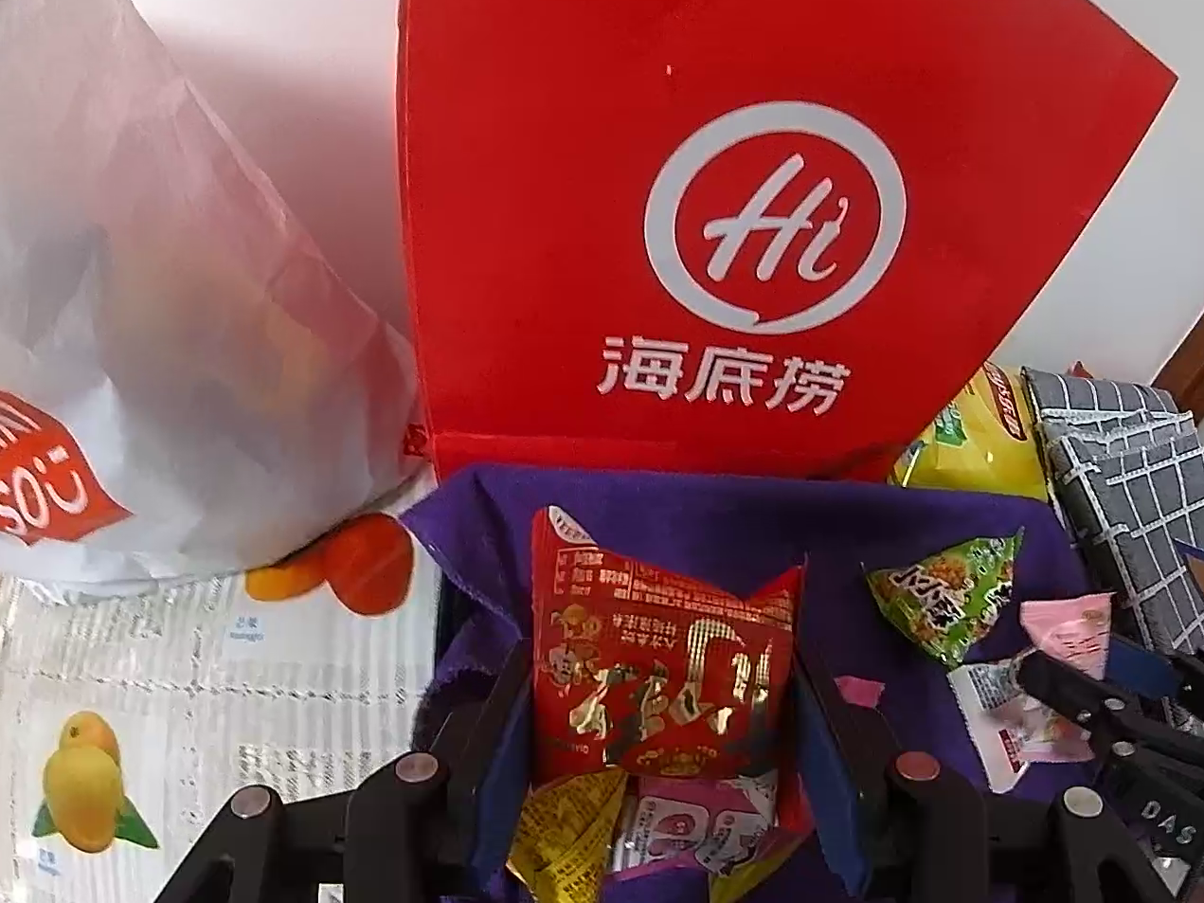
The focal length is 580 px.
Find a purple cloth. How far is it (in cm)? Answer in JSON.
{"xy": [675, 504], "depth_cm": 25.1}
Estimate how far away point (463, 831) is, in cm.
6.5
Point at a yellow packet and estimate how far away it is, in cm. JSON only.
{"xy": [571, 855], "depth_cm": 13.1}
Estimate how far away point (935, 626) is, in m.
0.23
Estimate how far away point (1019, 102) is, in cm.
11.8
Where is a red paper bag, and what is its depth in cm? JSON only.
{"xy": [751, 210], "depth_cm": 15.6}
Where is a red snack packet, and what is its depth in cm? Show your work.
Position in the image: (661, 665)
Edges: (533, 646), (793, 647)
Apparent span = sqrt((793 - 533)^2 + (647 - 646)^2) = 260 px
True span ≈ 4.6 cm
Depth = focal length * true span / apparent span = 580 * 4.6 / 260 = 10.3 cm
